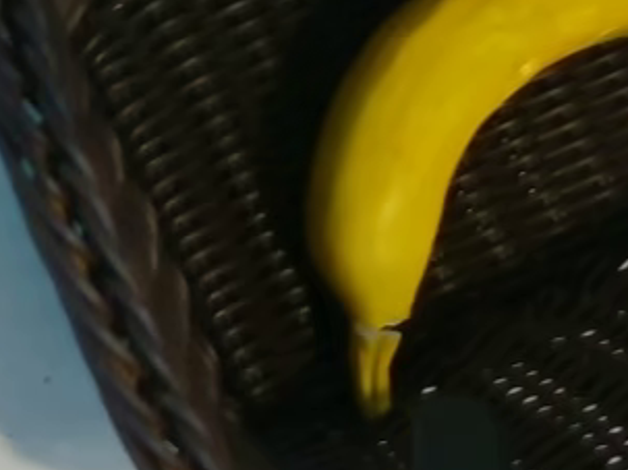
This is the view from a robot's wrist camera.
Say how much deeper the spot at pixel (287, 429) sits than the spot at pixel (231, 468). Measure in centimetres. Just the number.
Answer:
2.7
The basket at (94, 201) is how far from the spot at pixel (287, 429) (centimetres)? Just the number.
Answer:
5.2
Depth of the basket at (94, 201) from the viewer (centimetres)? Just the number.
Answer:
11.0
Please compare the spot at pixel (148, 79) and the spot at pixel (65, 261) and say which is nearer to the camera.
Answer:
spot at pixel (65, 261)
